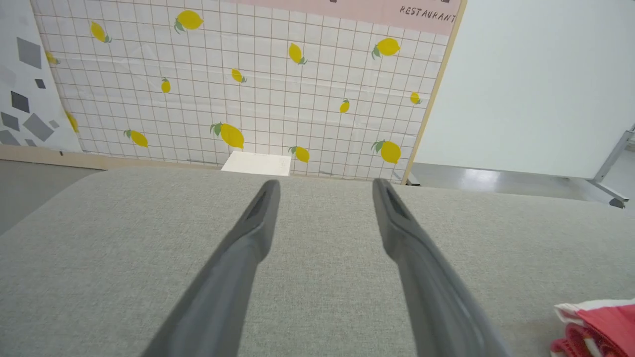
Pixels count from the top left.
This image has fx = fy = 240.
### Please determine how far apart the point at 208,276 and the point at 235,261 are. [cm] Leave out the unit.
0.9

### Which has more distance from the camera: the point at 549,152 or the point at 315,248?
point at 549,152

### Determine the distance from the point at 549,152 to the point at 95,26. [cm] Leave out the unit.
187.8

